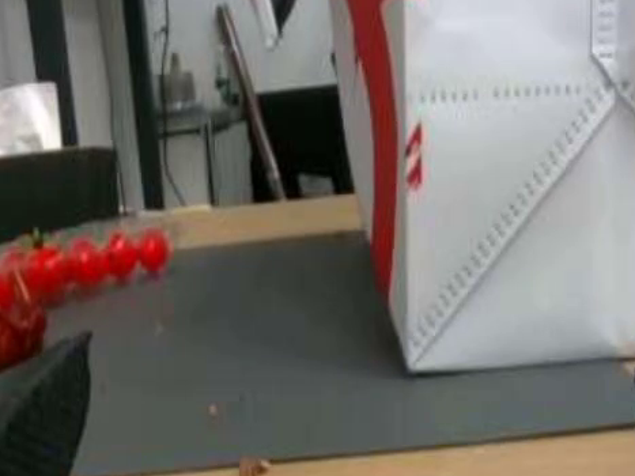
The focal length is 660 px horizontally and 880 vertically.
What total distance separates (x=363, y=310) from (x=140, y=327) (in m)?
0.134

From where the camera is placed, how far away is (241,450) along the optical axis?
0.226 metres

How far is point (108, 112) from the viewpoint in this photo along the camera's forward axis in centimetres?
123.1

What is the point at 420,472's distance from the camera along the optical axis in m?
0.200

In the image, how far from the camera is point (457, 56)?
0.264m

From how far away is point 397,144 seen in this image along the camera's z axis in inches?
11.01

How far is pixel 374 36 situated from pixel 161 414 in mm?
154

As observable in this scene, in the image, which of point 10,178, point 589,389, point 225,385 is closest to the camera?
point 589,389

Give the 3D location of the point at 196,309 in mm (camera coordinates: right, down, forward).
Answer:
(-76, 34, 415)

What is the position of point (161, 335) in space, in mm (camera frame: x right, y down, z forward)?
(-87, 41, 367)

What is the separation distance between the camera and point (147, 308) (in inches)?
17.00

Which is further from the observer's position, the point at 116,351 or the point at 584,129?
the point at 116,351

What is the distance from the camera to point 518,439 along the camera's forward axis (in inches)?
8.38

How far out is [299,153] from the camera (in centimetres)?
267.0

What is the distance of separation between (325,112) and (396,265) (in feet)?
7.645

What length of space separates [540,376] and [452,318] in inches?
1.51

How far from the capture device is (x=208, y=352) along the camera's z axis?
13.02 inches

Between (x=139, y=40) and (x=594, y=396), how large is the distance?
1.278m

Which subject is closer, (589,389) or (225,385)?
(589,389)

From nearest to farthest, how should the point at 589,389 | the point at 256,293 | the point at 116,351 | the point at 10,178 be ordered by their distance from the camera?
the point at 589,389 < the point at 116,351 < the point at 256,293 < the point at 10,178

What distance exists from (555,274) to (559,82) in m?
0.057

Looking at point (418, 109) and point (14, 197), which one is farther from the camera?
point (14, 197)

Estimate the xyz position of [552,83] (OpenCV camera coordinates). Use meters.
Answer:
(0.092, -0.045, 0.265)
